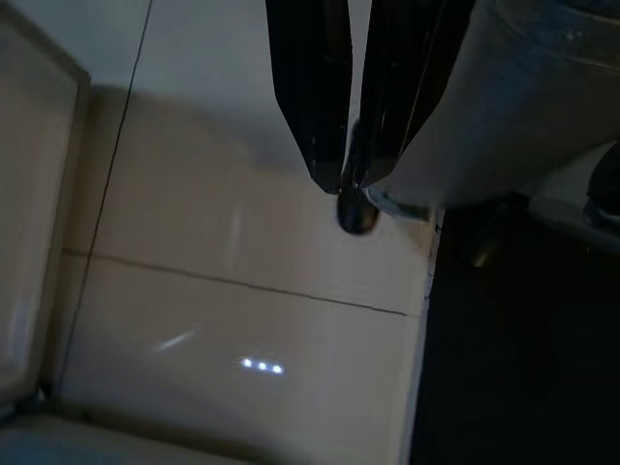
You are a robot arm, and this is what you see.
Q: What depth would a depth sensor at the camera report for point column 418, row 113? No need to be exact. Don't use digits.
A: seventy-six millimetres
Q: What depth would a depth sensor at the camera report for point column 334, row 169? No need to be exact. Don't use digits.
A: ninety millimetres
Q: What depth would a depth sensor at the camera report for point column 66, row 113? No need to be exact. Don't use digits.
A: five hundred fifty millimetres
